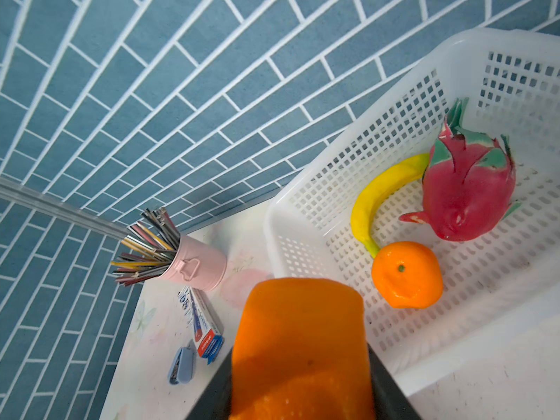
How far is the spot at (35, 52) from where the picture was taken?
About 36.0 cm from the camera.
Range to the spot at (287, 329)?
Its depth is about 7.3 cm.
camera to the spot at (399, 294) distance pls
The camera is 24.1 cm from the spot at (399, 294).
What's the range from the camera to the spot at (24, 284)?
Its depth is about 60.9 cm.
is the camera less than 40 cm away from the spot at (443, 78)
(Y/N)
Y
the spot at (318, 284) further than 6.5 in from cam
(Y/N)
N
